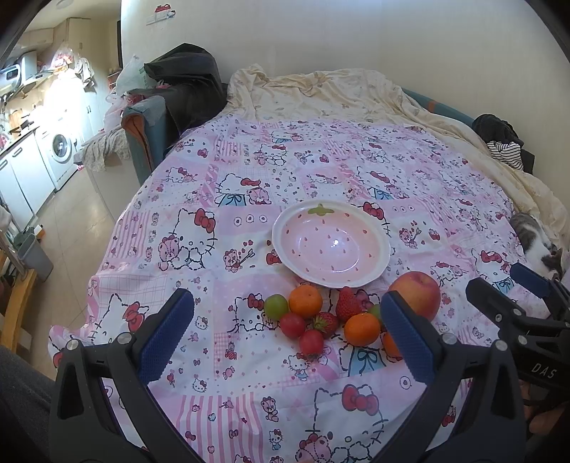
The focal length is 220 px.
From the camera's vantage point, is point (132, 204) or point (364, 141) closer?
point (132, 204)

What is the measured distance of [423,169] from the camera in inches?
22.76

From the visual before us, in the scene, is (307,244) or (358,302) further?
(307,244)

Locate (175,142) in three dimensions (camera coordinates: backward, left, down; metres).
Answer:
(-0.550, 0.326, -0.251)

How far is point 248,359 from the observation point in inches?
8.48

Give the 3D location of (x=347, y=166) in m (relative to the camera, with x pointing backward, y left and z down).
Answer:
(-0.539, -0.159, -0.160)

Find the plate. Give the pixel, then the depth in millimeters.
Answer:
(331, 245), 372 millimeters

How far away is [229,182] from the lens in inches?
18.32

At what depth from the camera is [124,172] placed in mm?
638

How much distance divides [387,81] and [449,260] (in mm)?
1475

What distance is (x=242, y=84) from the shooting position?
116.2 cm

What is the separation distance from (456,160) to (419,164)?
11.48 inches

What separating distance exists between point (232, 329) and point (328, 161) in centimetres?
48.6

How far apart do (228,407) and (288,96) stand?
4.627 ft

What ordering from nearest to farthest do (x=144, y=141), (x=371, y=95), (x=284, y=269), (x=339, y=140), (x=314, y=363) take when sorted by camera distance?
(x=314, y=363) < (x=284, y=269) < (x=144, y=141) < (x=339, y=140) < (x=371, y=95)

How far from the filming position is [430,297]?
227mm

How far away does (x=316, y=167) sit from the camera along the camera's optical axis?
0.553m

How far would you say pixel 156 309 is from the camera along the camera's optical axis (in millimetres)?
227
